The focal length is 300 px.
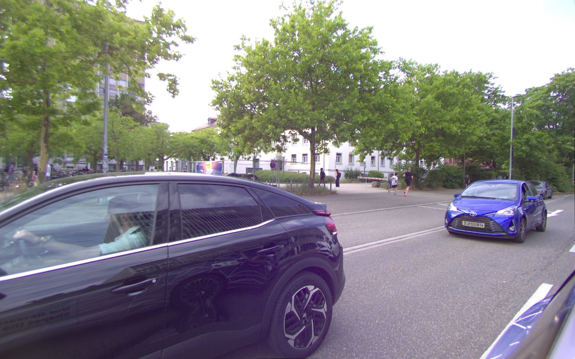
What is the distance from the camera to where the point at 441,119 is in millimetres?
24048

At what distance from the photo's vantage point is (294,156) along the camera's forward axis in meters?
47.5

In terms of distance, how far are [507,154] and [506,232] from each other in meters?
27.2

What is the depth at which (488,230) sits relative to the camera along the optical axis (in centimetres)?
713

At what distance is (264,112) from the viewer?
14.6 metres

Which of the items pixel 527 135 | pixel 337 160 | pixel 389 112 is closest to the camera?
pixel 389 112

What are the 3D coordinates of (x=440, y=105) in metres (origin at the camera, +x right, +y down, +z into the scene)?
(12.14, -5.30, 23.06)

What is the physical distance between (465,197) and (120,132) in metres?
26.1

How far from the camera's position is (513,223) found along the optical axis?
22.7 ft

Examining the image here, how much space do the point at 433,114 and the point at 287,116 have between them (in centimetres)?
1469

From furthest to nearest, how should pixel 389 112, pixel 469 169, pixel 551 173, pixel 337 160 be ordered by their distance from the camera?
pixel 337 160 → pixel 469 169 → pixel 551 173 → pixel 389 112

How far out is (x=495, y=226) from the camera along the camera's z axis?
705 centimetres

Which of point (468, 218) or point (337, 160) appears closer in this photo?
point (468, 218)

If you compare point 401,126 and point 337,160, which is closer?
point 401,126

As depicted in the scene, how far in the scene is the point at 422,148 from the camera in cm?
3271

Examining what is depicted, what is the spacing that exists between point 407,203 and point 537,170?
73.5ft

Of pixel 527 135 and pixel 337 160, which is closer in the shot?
pixel 527 135

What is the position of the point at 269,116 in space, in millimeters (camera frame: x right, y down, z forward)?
(-694, -2854, 14803)

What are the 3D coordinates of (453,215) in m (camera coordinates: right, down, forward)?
(4.44, 0.98, 7.77)

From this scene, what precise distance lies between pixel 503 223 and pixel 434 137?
1854cm

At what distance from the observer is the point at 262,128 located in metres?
14.8

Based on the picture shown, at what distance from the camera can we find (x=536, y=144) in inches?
1029

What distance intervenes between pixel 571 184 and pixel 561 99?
46.7 ft
